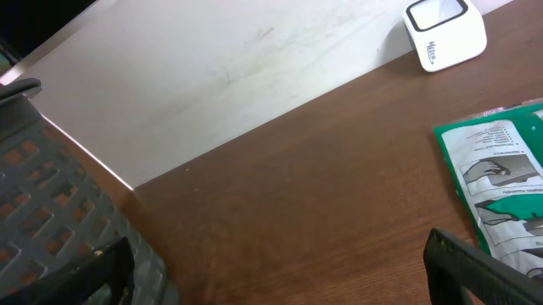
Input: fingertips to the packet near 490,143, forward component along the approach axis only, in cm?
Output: Roughly 17.1cm.
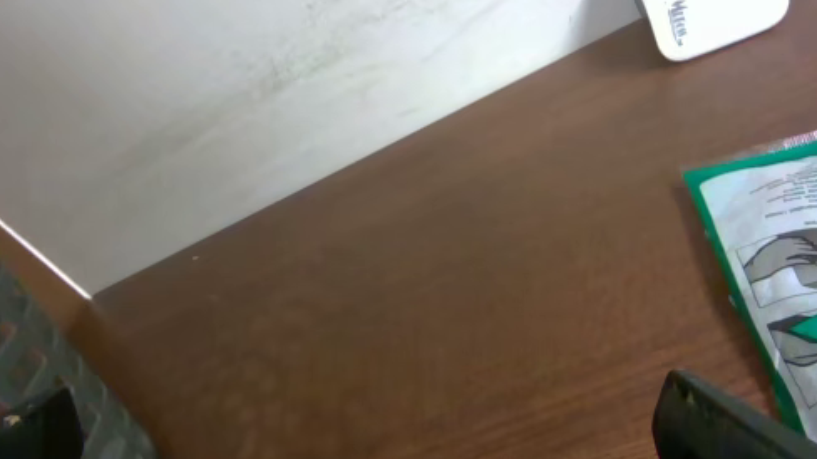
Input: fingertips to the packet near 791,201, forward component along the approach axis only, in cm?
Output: Roughly 17.1cm.
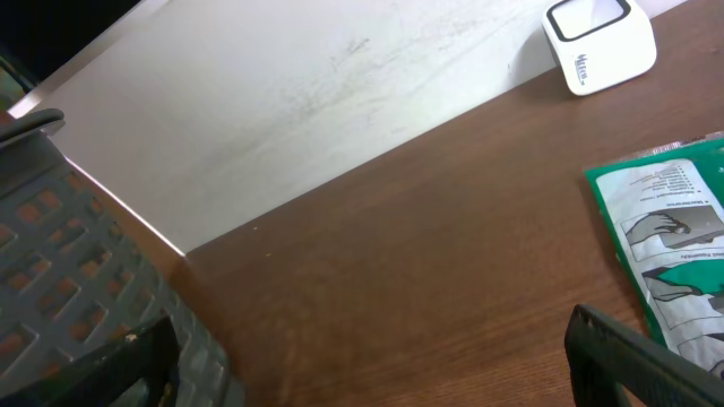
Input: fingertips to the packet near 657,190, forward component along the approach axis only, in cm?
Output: Roughly 17.1cm.
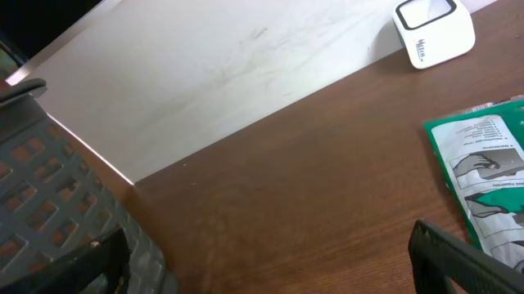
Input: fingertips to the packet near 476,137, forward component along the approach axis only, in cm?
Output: Roughly 17.1cm.
